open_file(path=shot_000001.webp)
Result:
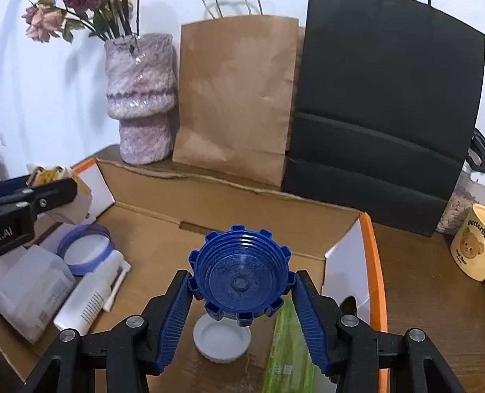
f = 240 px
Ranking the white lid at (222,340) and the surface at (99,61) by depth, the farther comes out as the surface at (99,61).
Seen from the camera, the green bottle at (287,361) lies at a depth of 12.2 centimetres.
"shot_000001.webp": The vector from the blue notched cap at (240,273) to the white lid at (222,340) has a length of 6.9 centimetres.
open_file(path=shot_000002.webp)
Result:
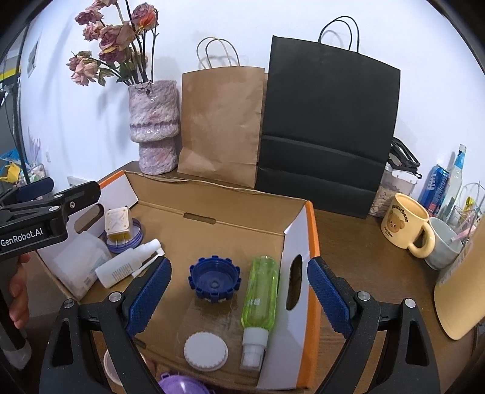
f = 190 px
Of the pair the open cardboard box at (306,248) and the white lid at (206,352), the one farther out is the open cardboard box.
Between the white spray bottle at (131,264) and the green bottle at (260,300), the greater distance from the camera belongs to the white spray bottle.
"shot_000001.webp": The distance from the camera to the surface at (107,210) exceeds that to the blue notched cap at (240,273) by 16.9 centimetres.
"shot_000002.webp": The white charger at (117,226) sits 22.0 centimetres from the camera.
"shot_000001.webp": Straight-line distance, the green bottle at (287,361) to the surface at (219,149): 32.3 centimetres.
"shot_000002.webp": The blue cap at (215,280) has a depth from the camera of 17.8 centimetres.
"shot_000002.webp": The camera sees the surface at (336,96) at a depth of 24.6 centimetres.
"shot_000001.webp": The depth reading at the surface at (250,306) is 10.1 centimetres.
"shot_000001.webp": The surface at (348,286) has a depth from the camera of 16.2 centimetres.
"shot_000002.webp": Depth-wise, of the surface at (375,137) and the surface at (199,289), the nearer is the surface at (199,289).
